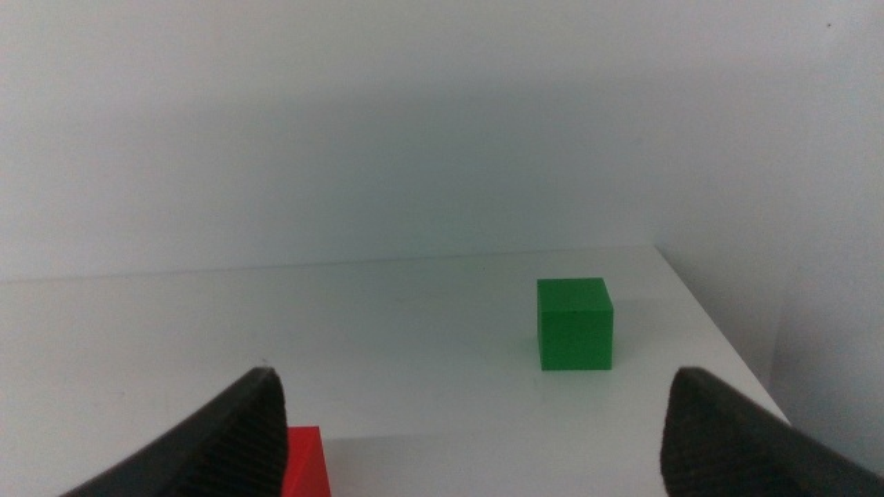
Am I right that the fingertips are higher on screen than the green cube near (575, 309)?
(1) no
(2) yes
(1)

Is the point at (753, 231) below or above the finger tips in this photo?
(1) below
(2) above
(2)

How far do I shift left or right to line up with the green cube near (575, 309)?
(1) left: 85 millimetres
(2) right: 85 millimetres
(2)

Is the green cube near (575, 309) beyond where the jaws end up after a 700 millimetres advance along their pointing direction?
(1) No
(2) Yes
(1)

